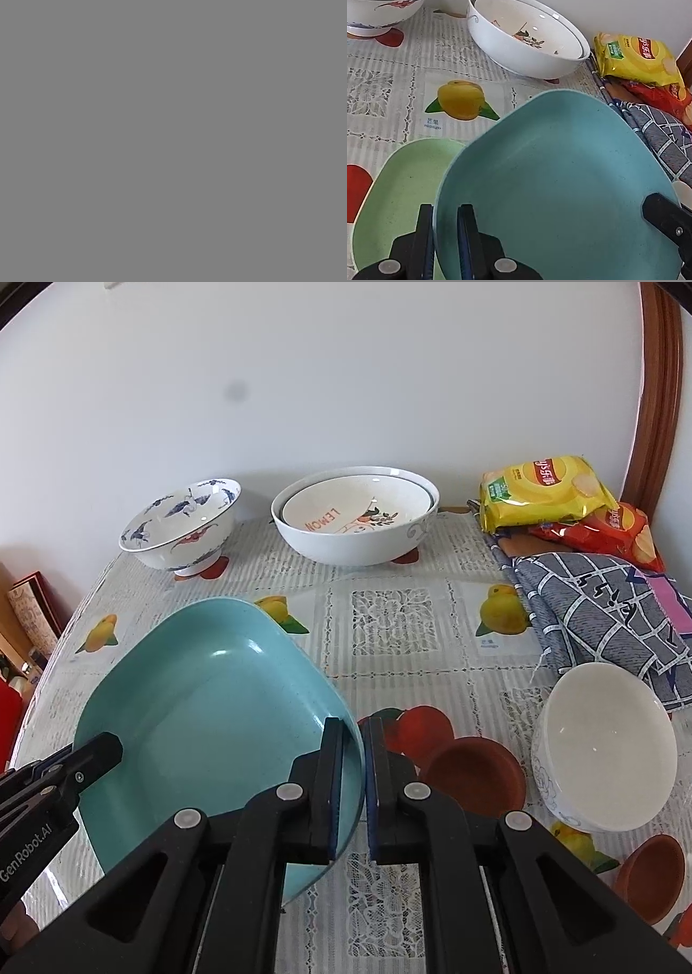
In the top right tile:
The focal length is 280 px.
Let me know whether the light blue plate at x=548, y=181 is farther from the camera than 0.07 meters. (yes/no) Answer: yes
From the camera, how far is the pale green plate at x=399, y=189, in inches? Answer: Looks like 7.8 inches.
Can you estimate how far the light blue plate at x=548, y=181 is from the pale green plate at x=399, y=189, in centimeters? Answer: Somewhere around 11.7 centimeters.
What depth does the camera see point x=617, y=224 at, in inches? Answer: The depth is 6.4 inches.
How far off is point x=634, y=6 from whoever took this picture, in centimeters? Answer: The camera is 53.2 centimeters from point x=634, y=6.
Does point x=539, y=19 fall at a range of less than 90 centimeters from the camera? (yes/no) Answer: yes
